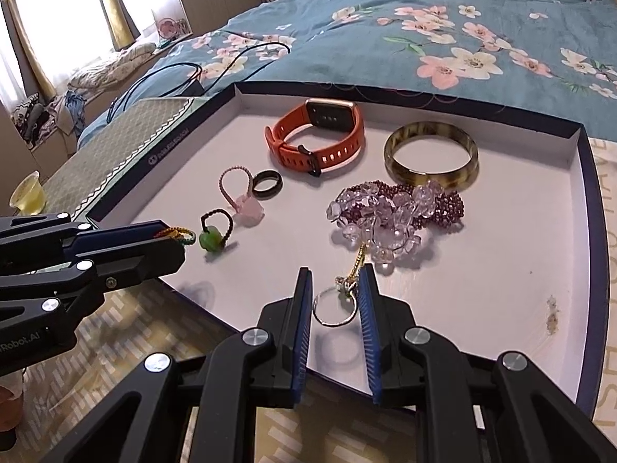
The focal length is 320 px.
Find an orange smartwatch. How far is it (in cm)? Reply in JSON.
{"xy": [326, 113], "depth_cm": 23.5}
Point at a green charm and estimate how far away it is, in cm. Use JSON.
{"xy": [210, 238], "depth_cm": 17.6}
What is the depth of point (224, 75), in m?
0.697
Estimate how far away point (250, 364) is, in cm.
7.1
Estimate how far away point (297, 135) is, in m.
0.250
